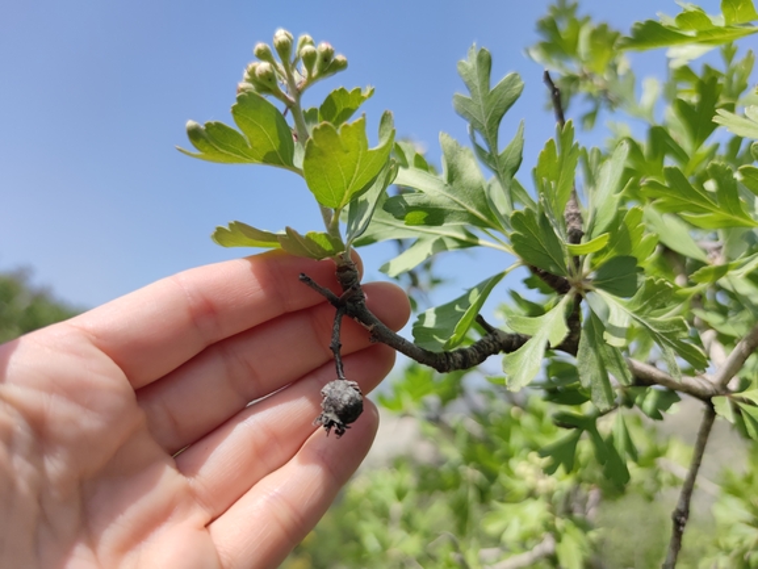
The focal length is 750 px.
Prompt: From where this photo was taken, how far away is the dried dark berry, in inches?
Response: 7.5 inches

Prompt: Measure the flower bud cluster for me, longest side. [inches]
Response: 1.0 inches

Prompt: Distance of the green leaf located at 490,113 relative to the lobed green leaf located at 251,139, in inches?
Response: 2.6 inches

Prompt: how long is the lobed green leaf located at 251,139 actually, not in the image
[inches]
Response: 1.1 inches

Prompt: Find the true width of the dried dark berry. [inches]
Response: 0.4 inches

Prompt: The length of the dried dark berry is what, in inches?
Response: 0.6 inches

